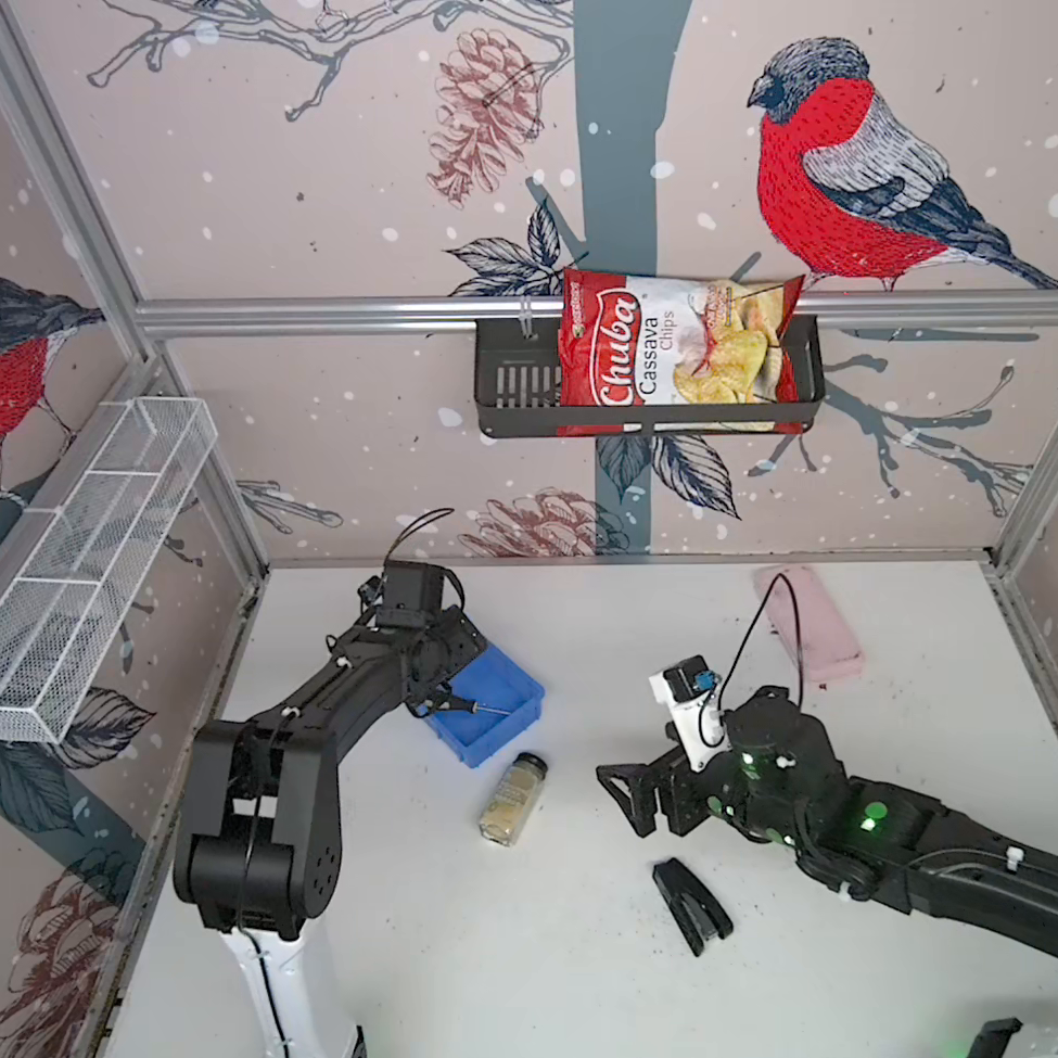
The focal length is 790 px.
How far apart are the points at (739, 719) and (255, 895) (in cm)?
35.9
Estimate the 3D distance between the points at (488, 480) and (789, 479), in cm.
44.7
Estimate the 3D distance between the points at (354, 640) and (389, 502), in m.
0.529
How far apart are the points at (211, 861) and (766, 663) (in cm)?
78.7
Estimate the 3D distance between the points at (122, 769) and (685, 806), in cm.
69.9
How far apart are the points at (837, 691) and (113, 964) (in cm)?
94.7
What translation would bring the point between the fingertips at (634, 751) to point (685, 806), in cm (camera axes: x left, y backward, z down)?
-3.9, 9.5, 3.3
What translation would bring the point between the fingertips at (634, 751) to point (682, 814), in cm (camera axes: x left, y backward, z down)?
-3.6, 9.6, 3.9
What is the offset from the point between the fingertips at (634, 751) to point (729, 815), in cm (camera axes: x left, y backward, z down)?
-7.3, 11.6, 3.5
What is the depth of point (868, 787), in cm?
60.5
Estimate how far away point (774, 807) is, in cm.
62.0
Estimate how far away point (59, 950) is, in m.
0.830
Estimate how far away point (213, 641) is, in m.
1.182
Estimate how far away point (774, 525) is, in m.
1.238
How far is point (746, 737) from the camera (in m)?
0.586
